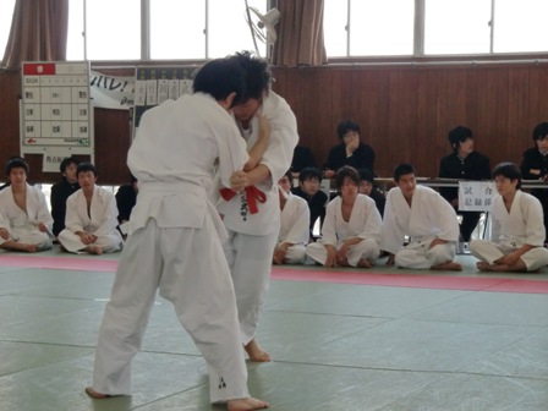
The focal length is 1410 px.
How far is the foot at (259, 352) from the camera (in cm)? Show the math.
Opposite edges: (249, 341), (268, 362)
True size ~ 13.3 cm
Size in pixels = sqrt((268 - 249)**2 + (362 - 341)**2) = 28 px
Distance = focal length * true size / size in pixels = 1410 * 13.3 / 28 = 669.8 cm
